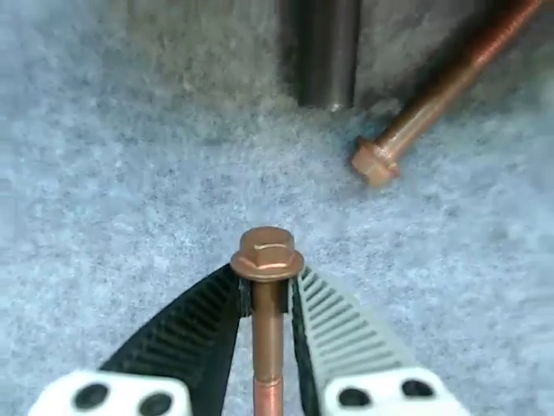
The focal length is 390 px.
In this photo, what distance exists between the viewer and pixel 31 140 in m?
0.131

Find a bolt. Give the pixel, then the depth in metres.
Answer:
(267, 253), 0.108 metres

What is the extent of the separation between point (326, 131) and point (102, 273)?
0.099 metres

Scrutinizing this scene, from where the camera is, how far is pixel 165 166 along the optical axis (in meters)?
0.135

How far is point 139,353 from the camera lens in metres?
0.083

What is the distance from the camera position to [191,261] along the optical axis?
14.9 centimetres

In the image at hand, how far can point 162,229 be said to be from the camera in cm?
14.4

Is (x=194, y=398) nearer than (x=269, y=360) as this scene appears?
Yes

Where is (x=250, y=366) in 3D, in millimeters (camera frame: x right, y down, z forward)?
(-9, 70, 170)

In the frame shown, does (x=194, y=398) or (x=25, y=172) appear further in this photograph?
(x=25, y=172)

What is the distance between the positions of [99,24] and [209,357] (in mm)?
100

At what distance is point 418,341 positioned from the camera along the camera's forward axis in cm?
16.5

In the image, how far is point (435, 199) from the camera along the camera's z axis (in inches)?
5.51

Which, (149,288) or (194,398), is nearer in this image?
(194,398)

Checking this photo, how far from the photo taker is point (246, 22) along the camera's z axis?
11.8 centimetres

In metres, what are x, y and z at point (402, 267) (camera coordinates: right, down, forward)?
(0.050, 0.025, 0.150)

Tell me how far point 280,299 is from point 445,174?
7.3cm

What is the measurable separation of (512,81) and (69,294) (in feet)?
0.570
